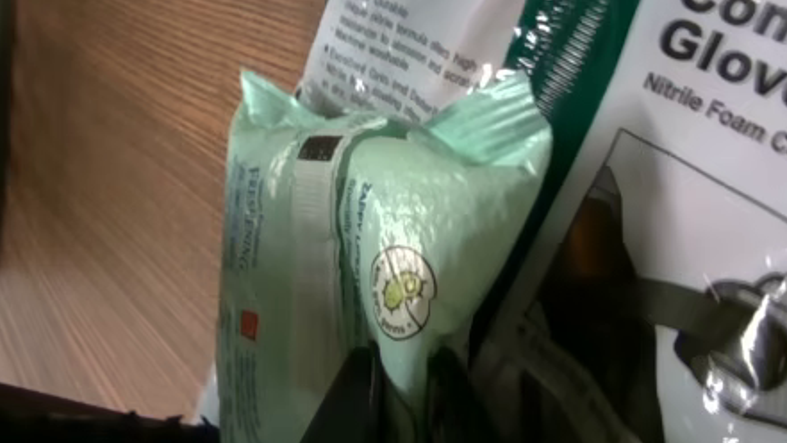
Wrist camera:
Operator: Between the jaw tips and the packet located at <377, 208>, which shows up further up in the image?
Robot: The packet located at <377, 208>.
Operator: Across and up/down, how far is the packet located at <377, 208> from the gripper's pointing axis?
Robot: 0.4 cm left and 2.8 cm up.
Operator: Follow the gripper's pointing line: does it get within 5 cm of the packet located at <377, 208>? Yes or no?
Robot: Yes.
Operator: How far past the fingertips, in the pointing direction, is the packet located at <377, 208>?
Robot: Approximately 0.6 cm.
